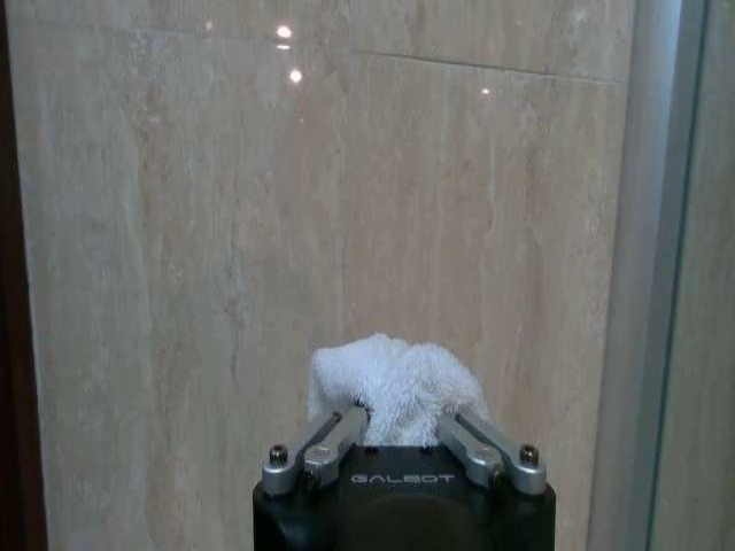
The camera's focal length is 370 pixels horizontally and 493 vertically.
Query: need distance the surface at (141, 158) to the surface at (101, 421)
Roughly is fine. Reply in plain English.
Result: Just about 17 cm.
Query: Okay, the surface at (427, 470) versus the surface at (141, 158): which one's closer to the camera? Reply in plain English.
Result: It's the surface at (427, 470).
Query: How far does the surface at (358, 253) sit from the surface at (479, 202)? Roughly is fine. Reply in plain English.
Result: Around 11 cm, point to point.
